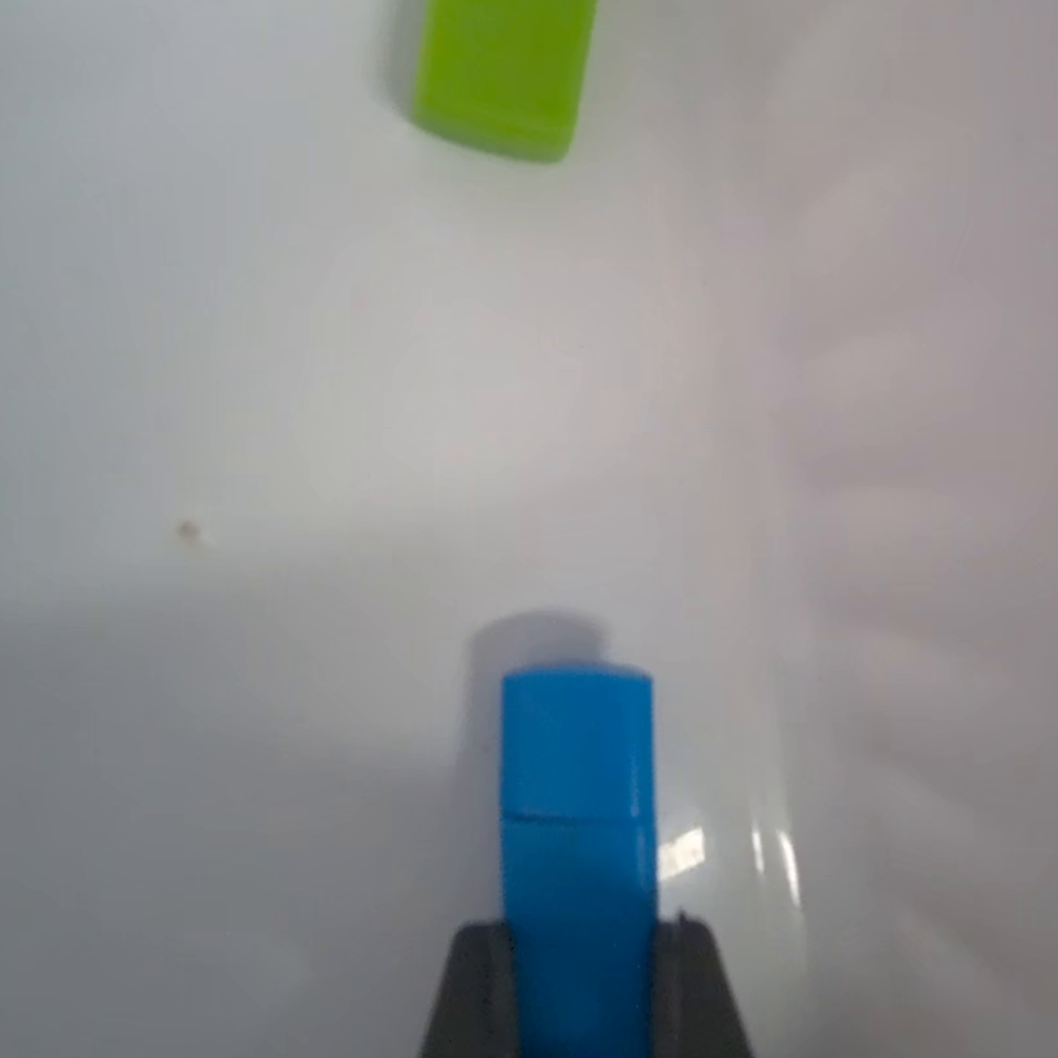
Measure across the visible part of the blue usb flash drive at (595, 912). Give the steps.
Real size ~ 1.5 cm
Edges: (505, 914), (655, 911)
Size in pixels = sqrt((655 - 505)**2 + (914 - 911)**2) = 150 px
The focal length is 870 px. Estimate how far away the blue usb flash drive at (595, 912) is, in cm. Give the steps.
Depth = focal length * real size / size in pixels = 870 * 1.5 / 150 = 8.7 cm
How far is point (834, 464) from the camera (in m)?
0.100
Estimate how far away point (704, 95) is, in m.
0.108
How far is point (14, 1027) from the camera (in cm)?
9.2
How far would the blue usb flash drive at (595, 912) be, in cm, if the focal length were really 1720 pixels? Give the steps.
Depth = focal length * real size / size in pixels = 1720 * 1.5 / 150 = 17.2 cm
